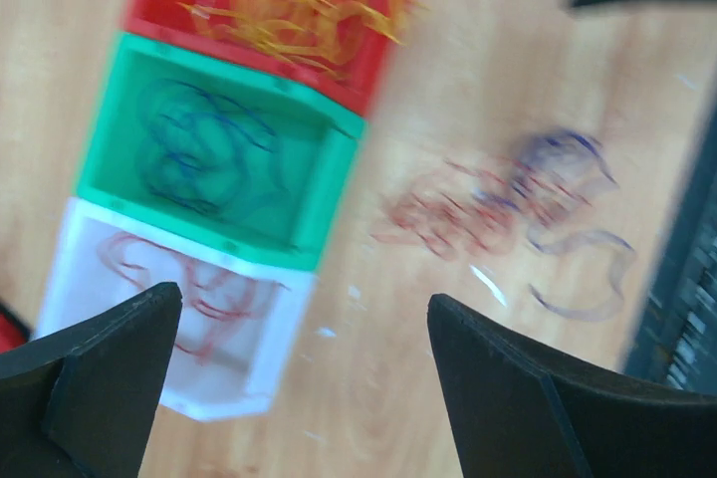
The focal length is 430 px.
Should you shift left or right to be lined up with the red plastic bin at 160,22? left
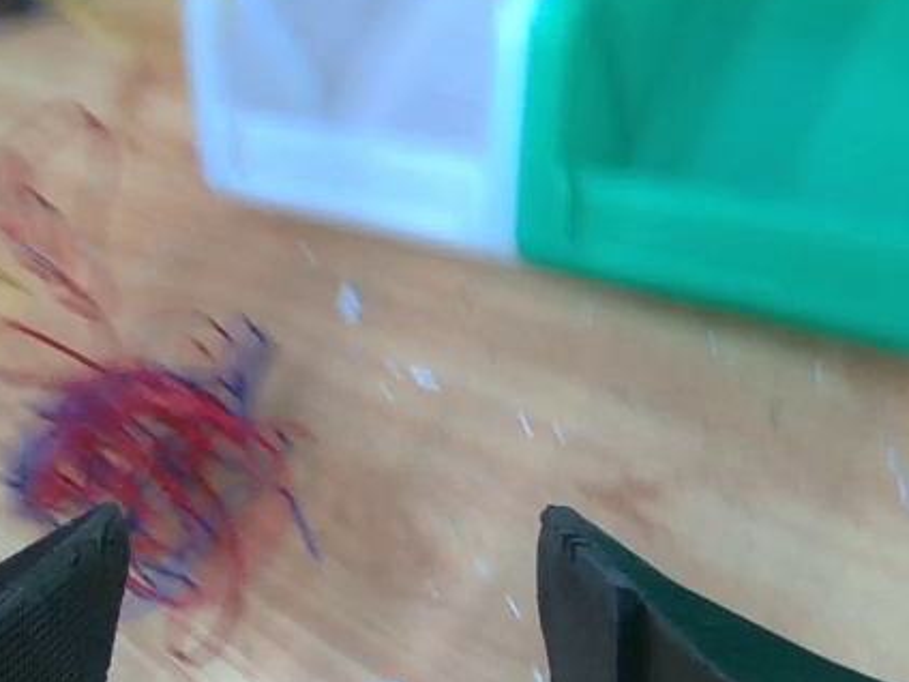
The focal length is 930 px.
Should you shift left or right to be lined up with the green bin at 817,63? right
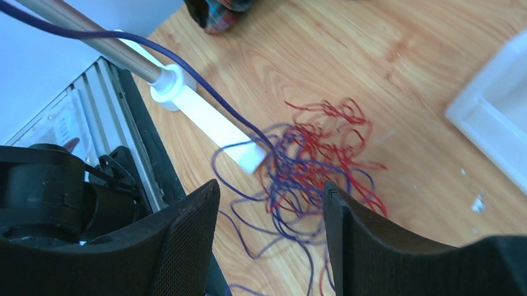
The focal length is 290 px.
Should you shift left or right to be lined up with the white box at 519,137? right
